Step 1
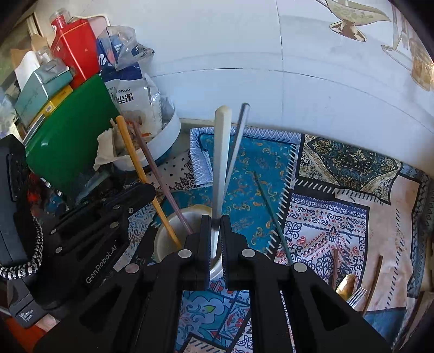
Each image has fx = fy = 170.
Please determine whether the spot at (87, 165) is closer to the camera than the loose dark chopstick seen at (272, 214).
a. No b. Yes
a.
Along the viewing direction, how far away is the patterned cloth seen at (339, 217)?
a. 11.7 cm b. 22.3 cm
b.
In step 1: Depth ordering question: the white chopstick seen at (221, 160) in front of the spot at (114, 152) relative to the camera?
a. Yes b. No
a.
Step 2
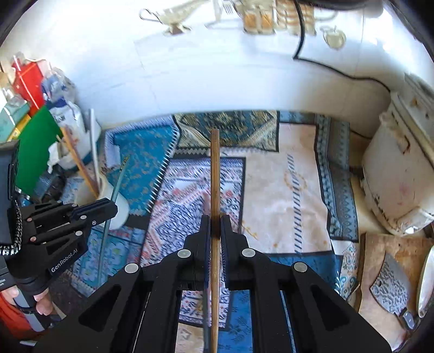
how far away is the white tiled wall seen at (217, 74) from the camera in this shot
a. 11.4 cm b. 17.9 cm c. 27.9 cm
c.
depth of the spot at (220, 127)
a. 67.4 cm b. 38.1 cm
b.
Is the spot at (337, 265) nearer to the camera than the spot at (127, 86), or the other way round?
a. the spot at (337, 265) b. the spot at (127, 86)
a.
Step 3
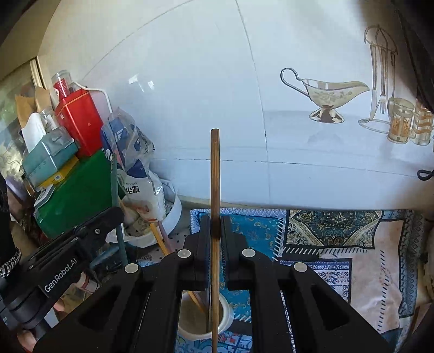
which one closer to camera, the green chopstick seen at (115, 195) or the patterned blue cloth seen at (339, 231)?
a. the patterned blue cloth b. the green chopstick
b.
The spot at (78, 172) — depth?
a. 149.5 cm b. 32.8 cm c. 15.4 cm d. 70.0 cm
b.
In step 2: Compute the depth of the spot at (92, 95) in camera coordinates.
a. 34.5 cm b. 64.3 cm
a.
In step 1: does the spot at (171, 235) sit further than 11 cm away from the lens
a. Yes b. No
a.
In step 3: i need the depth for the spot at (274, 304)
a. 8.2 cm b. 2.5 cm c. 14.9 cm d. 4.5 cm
d.
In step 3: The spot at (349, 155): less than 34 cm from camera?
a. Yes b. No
a.
